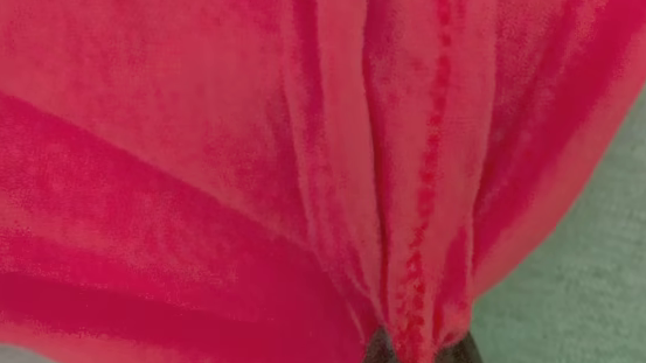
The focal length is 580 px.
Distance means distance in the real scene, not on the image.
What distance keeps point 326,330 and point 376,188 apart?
0.028 meters

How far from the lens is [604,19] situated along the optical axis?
8.2cm

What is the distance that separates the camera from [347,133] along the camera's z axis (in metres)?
0.089

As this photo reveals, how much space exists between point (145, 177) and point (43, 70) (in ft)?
0.080

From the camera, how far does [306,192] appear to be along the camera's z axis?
94 millimetres

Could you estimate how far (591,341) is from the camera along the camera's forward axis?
0.095 metres

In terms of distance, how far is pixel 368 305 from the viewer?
93 mm

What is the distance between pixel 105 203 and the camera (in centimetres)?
10.5

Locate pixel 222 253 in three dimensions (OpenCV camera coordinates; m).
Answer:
(-0.017, 0.013, 0.101)

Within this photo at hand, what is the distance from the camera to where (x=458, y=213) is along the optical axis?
85 mm

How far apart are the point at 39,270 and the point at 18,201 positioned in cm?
1.3

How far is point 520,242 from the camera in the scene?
0.291 ft

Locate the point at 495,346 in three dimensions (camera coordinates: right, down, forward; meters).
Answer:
(0.031, 0.030, 0.098)

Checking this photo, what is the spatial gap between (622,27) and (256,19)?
55 mm

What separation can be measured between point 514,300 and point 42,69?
89mm

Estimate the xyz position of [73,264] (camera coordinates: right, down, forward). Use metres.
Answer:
(-0.044, 0.015, 0.109)

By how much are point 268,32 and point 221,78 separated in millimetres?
11

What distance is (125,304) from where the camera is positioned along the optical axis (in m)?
0.107
